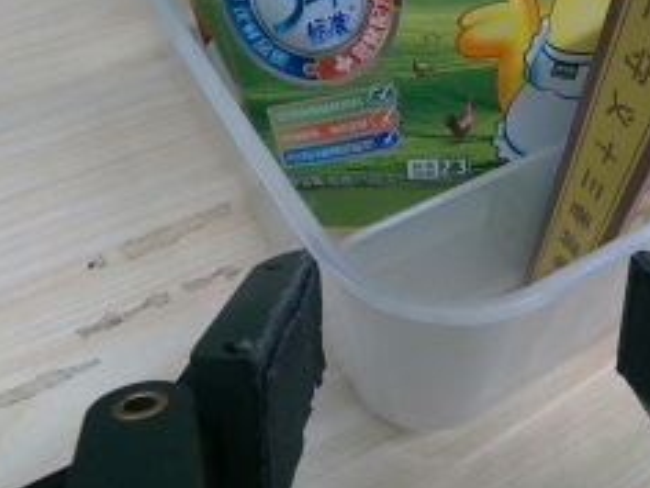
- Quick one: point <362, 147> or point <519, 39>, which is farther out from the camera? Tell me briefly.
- Comparing point <519, 39> with point <362, 147>, the object at greater depth is point <362, 147>.
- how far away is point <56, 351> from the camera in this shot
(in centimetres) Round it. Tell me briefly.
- Relative to the camera, point <56, 351> sits at a depth of 20 centimeters.
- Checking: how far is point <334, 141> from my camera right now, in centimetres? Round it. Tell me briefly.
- In this image, the depth of point <334, 141> is roughly 17 centimeters.
